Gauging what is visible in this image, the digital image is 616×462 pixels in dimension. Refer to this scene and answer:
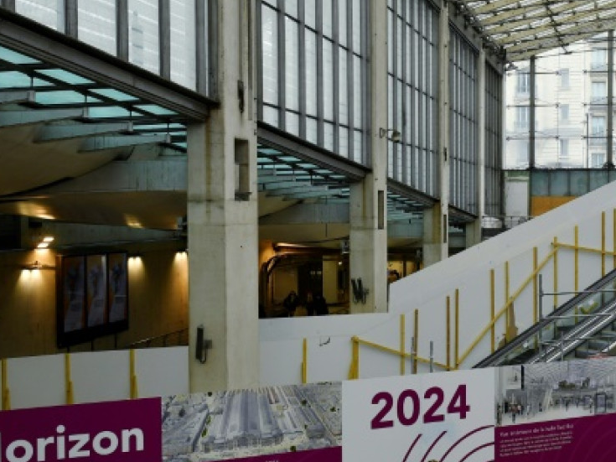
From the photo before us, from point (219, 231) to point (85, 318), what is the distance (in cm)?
1111

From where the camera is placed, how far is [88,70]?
11589 millimetres

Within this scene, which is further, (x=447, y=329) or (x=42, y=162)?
(x=447, y=329)

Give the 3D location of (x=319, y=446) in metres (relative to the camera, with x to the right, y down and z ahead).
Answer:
(0.15, 2.67, 12.65)

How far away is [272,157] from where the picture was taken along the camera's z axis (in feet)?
64.0

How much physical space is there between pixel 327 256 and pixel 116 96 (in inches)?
1100

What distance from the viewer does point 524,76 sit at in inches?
1800

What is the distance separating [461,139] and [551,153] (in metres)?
10.7

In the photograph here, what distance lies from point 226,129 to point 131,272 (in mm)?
13496

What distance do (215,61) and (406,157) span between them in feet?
44.8

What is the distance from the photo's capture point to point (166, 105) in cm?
1341

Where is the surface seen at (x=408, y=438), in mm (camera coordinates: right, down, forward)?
(1297, 2684, 13078)

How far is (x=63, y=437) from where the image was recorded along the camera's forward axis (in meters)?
11.3

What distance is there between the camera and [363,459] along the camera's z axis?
12.9 m

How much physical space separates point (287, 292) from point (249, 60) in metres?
27.6

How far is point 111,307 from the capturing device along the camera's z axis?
86.1ft

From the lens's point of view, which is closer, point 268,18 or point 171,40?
point 171,40

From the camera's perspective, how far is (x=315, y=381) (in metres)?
17.1

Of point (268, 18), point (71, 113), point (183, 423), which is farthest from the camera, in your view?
point (268, 18)

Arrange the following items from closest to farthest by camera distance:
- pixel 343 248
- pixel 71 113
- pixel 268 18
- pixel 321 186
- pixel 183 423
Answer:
pixel 183 423, pixel 71 113, pixel 268 18, pixel 321 186, pixel 343 248

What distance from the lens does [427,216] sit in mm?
32831

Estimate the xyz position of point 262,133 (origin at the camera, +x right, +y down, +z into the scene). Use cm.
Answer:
(-73, -159, 1686)
